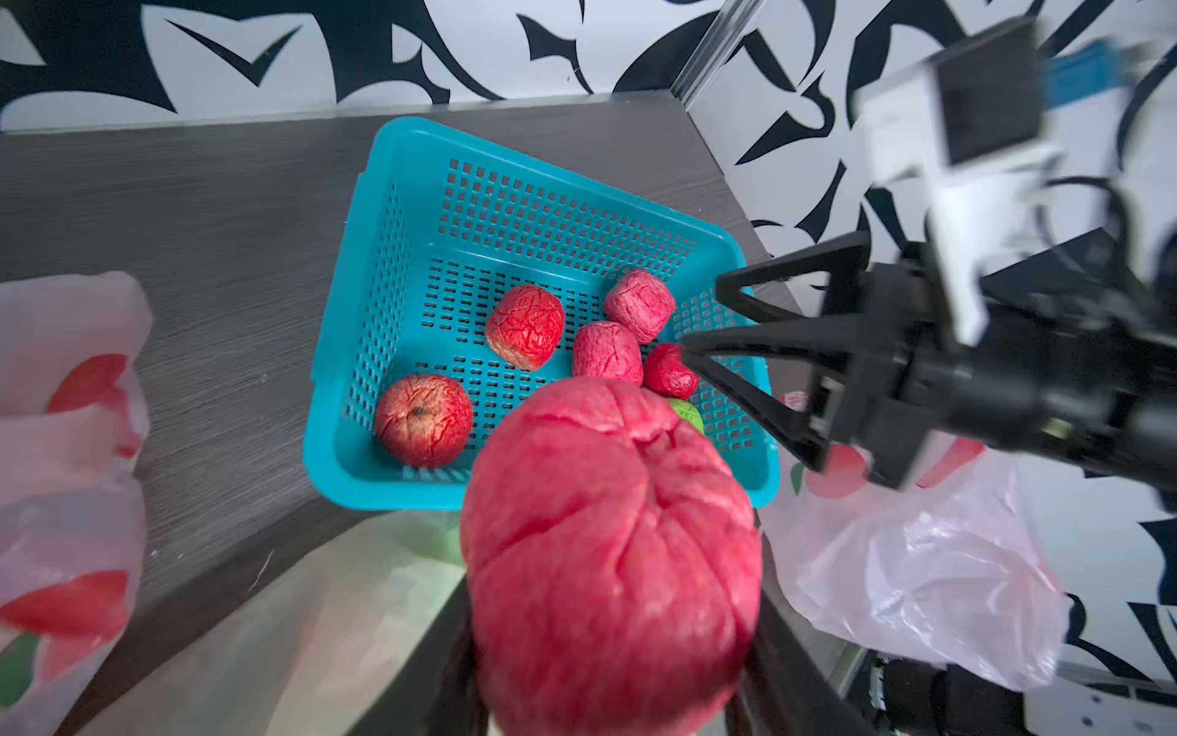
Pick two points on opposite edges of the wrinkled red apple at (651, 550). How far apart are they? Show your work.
Actual size ≈ 5.7 cm
Opposite edges: (461, 550), (761, 550)
Size in pixels = 761 - 461 = 300 px
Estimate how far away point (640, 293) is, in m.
0.419
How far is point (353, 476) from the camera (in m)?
0.223
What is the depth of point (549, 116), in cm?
53.8
